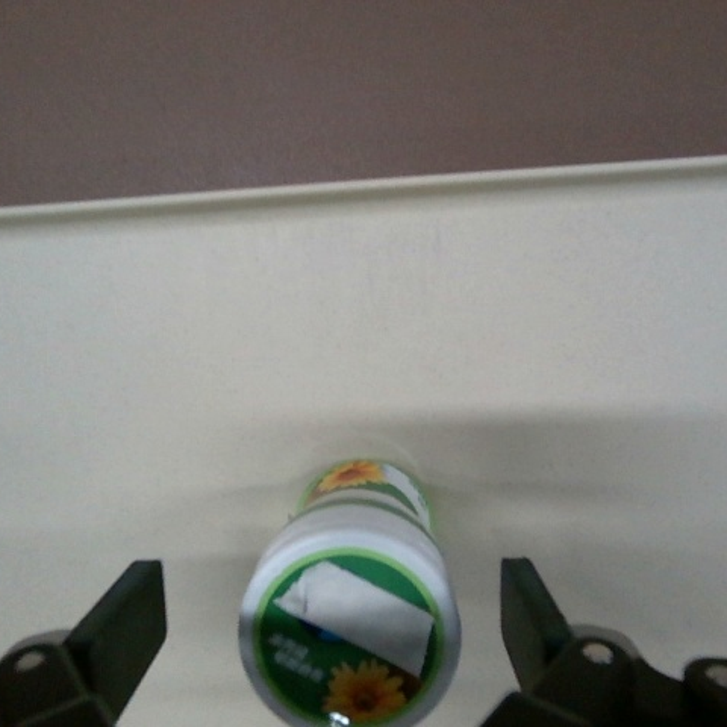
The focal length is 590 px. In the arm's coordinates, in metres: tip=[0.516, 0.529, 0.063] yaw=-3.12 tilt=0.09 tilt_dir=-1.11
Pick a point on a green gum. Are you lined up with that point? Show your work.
Green gum: at (349, 617)
Going straight down, the gripper lands at: (335, 564)
Gap right in the image ≈ 0.005 m
Gap up in the image ≈ -0.007 m
Image right, in the arm's axes = (cos(yaw), sin(yaw)) = (cos(-3.12), sin(-3.12)) = (-1.000, -0.022)
Image up, in the arm's axes = (-sin(yaw), cos(yaw)) = (0.022, -1.000)
Move = gap right × image right + gap up × image up = 0.005 × (-1.000, -0.022) + (-0.007) × (0.022, -1.000) = (-0.005, 0.007) m
Goal = tip + move = (0.516, 0.529) + (-0.005, 0.007) = (0.511, 0.536) m
Distance to move = √((-0.005)² + 0.007²) = 0.009 m
Lined up (within 0.02 m)? 0.009 < 0.02, so yes
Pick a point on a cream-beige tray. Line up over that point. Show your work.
Cream-beige tray: at (636, 332)
Going straight down, the gripper lands at: (335, 564)
Gap right in the image ≈ 0.107 m
Gap up in the image ≈ 0.061 m
Image right, in the arm's axes = (cos(yaw), sin(yaw)) = (cos(-3.12), sin(-3.12)) = (-1.000, -0.022)
Image up, in the arm's axes = (-sin(yaw), cos(yaw)) = (0.022, -1.000)
Move = gap right × image right + gap up × image up = 0.107 × (-1.000, -0.022) + 0.061 × (0.022, -1.000) = (-0.106, -0.063) m
Goal = tip + move = (0.516, 0.529) + (-0.106, -0.063) = (0.410, 0.466) m
Distance to move = √((-0.106)² + (-0.063)²) = 0.123 m
Lined up before moving (within 0.02 m)? 0.123 ≥ 0.02, so no
